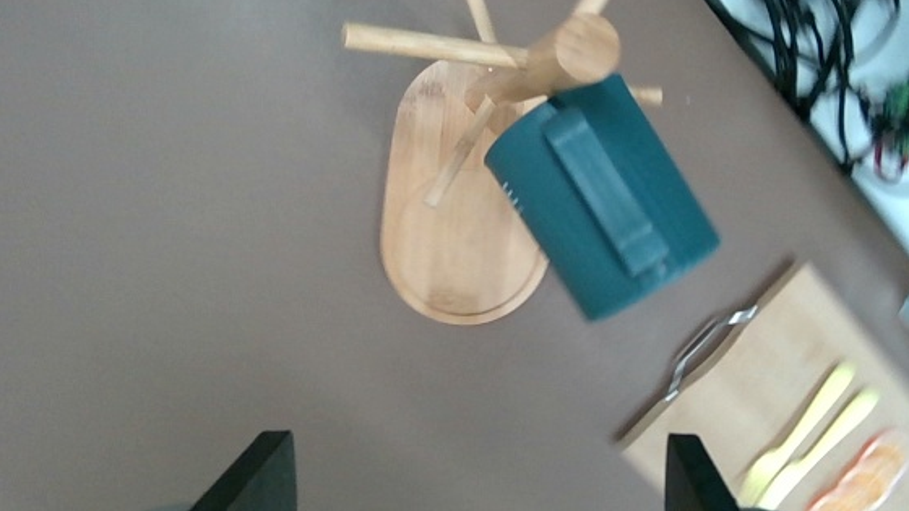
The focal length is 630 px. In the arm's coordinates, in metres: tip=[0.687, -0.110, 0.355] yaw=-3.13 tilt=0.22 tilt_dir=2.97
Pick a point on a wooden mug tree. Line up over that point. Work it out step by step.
Wooden mug tree: pixel (461, 258)
Spot straight below the gripper: (411, 257)
Gap right in the image ~ 0.041 m
Gap up in the image ~ -0.002 m
Image right, in the arm's axes = (cos(yaw), sin(yaw)) = (cos(-3.13), sin(-3.13)) = (-1.000, -0.012)
Image up, in the arm's axes = (-sin(yaw), cos(yaw)) = (0.012, -1.000)
Move = gap right * image right + gap up * image up = 0.041 * (-1.000, -0.012) + (-0.002) * (0.012, -1.000) = (-0.041, 0.002) m
Target = tip + move = (0.687, -0.110) + (-0.041, 0.002) = (0.646, -0.108) m
Length of the move = sqrt((-0.041)**2 + 0.002**2) = 0.041 m
Already lined up (within 0.02 m)? 0.041 >= 0.02, so no
